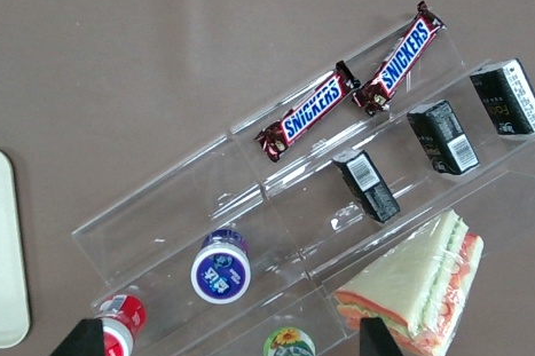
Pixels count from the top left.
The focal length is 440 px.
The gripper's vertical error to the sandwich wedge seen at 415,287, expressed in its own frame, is 7cm down.
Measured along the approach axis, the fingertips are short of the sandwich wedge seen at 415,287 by 19cm.
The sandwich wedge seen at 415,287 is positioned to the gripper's right.
